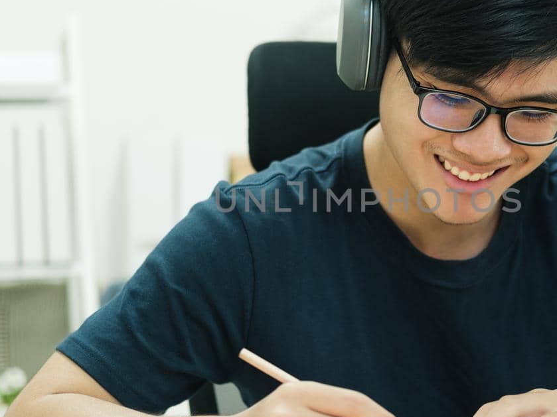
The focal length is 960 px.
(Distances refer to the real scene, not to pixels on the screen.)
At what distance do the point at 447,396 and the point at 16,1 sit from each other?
1.93 m

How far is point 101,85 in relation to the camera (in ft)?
8.64

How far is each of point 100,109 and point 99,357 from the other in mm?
1732

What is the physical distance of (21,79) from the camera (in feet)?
7.25

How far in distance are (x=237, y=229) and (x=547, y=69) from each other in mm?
381

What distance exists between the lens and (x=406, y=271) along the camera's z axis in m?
1.09

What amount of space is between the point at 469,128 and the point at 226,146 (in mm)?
1687

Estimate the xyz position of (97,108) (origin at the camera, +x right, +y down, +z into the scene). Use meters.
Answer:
(-0.48, -0.27, 2.62)

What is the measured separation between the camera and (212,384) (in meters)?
1.25

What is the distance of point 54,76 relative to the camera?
2.22 meters

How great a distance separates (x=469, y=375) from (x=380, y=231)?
0.64ft

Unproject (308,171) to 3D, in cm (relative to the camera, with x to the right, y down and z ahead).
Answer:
(4, -4, 113)

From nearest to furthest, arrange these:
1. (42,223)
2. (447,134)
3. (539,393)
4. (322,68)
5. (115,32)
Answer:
1. (539,393)
2. (447,134)
3. (322,68)
4. (42,223)
5. (115,32)

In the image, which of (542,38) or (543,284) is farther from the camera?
(543,284)

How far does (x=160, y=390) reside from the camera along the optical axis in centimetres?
101

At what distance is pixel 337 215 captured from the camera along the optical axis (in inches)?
43.8

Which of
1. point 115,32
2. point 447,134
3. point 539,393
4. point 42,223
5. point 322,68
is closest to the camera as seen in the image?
point 539,393

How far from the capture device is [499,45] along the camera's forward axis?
2.93ft

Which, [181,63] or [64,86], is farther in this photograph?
[181,63]

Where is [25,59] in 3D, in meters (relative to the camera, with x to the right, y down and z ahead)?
(-0.57, -0.34, 2.23)

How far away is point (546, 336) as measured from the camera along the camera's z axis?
43.3 inches

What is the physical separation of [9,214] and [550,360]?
1346 millimetres

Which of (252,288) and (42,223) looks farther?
(42,223)
